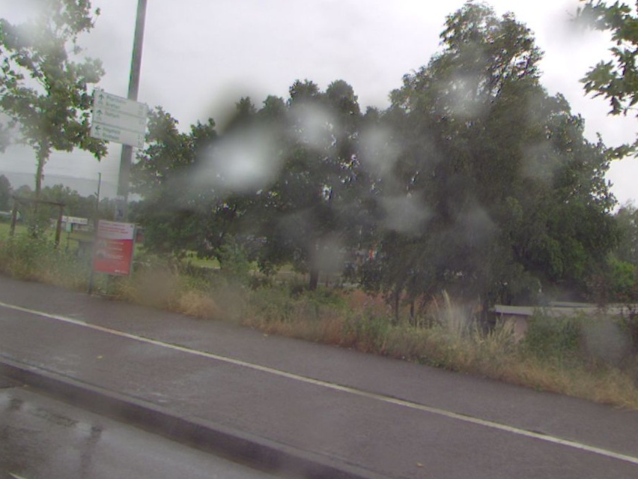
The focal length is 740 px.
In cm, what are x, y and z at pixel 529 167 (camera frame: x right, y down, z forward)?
(1212, -397, 4135)

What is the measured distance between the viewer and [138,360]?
7.97m

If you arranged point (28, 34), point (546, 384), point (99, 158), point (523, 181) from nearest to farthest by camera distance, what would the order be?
point (546, 384) < point (28, 34) < point (99, 158) < point (523, 181)

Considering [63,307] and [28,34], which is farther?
[28,34]

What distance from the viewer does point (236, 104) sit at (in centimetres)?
5332

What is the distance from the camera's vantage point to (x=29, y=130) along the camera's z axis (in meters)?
18.0

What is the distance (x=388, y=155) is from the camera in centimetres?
3634

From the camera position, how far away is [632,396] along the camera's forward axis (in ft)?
25.8

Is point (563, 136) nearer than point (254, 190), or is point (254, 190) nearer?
point (254, 190)

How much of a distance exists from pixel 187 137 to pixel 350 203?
14.9m

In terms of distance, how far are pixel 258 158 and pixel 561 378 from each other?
39.5m

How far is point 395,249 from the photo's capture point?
38.8 meters

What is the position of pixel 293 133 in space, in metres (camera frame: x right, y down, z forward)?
(-1.35, -6.14, 45.28)

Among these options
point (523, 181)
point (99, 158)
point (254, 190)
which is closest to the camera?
point (99, 158)

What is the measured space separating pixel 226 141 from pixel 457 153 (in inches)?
694

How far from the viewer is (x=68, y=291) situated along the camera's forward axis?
45.0ft

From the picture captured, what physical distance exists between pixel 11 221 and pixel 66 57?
3562 mm

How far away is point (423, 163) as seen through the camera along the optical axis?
1435 inches

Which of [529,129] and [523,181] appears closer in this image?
[529,129]

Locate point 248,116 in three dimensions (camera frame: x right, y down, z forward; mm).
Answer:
(-4563, -8008, 51577)

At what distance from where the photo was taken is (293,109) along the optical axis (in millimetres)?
46502

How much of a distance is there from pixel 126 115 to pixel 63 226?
4.84 metres

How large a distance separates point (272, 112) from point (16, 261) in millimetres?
30839
